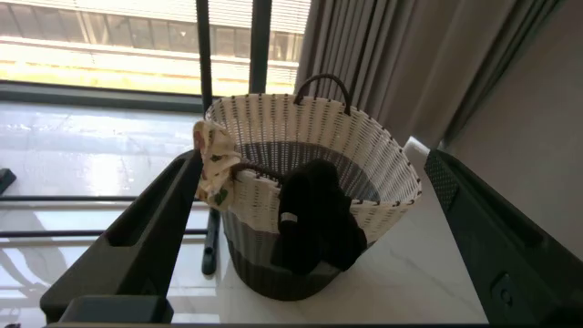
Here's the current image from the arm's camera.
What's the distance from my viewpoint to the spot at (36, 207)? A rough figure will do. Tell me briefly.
36 inches from the camera.
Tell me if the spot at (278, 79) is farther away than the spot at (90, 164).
Yes.
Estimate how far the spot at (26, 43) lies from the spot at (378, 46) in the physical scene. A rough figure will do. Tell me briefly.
They're about 57 inches apart.
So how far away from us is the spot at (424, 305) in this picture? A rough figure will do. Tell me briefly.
Maybe 34 inches.
